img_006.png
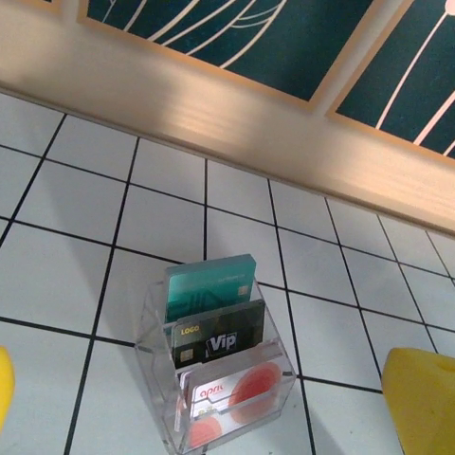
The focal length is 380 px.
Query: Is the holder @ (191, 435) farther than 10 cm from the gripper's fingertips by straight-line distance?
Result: Yes
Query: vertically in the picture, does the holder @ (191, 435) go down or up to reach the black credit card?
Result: up
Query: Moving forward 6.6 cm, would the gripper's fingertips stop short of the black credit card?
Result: Yes
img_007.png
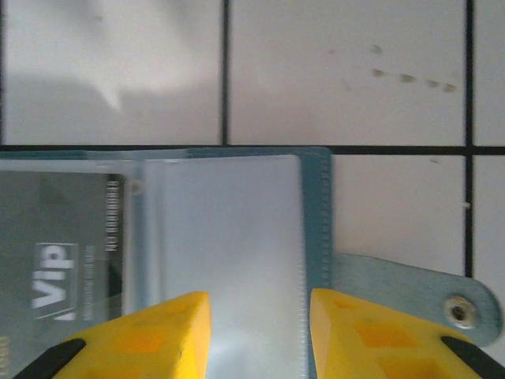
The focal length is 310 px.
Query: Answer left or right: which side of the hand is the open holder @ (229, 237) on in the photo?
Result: left
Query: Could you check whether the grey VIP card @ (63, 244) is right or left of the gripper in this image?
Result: left
